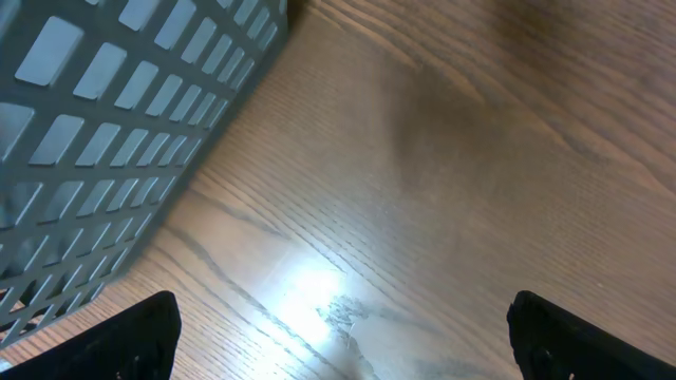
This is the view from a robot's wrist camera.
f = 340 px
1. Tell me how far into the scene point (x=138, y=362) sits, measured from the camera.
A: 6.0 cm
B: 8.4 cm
B
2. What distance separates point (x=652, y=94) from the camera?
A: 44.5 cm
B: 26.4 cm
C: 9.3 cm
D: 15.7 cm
B
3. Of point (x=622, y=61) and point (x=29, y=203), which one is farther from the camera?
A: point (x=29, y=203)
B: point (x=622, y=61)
B
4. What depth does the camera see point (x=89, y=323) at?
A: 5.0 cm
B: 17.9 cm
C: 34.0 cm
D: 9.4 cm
C
